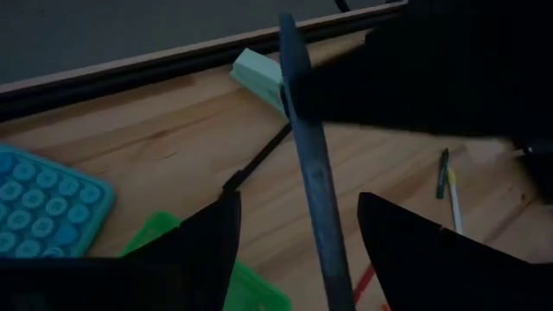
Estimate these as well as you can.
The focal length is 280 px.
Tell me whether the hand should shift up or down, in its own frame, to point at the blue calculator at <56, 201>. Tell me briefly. It's down.
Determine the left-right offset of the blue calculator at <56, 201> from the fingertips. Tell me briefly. 0.212 metres to the left, roughly.
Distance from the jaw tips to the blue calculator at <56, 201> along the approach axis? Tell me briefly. Around 0.126 metres forward.
